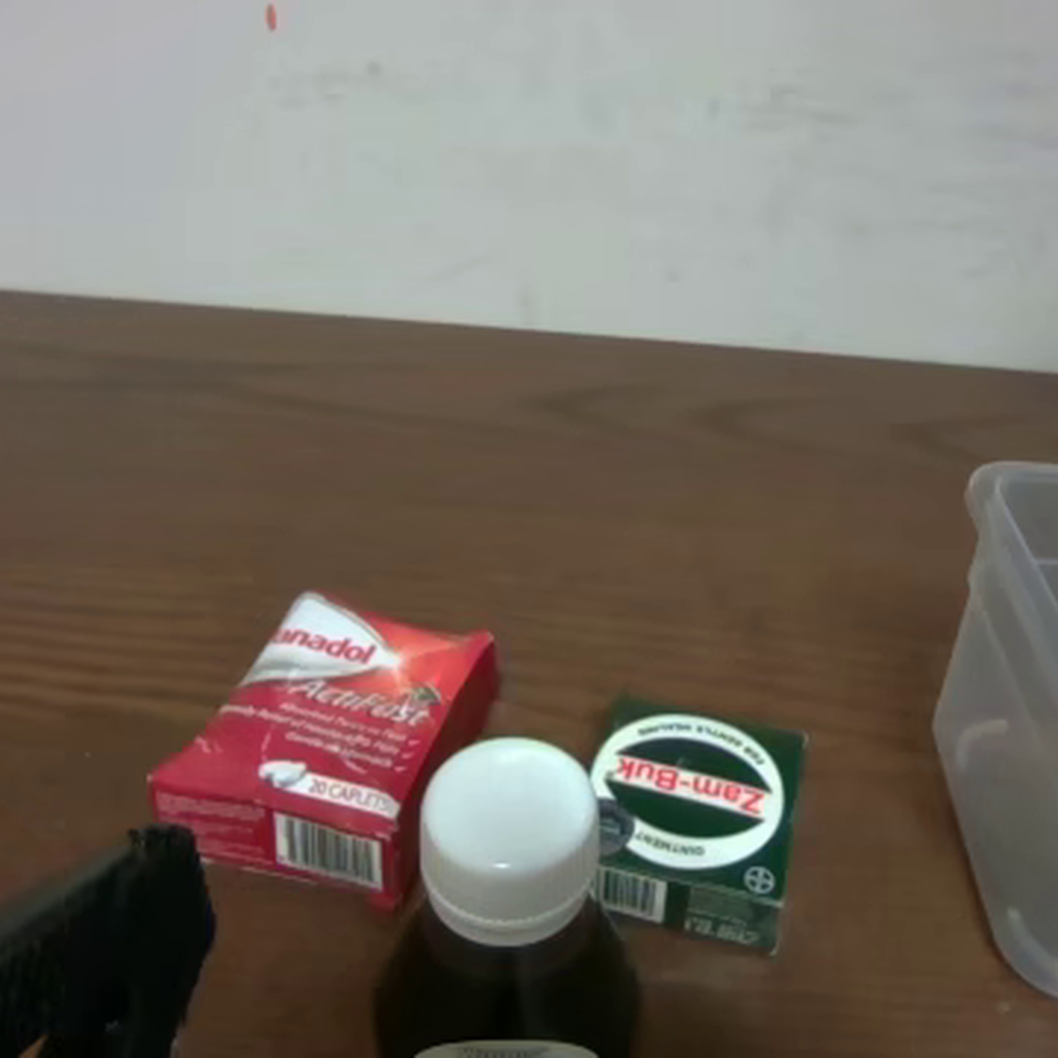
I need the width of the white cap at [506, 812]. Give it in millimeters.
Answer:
approximately 29 mm
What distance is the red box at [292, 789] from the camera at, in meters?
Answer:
approximately 0.254 m
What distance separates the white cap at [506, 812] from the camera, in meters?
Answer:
approximately 0.159 m
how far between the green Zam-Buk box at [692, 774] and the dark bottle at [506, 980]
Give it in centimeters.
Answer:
approximately 12.1 cm
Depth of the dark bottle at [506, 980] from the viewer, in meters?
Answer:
approximately 0.164 m
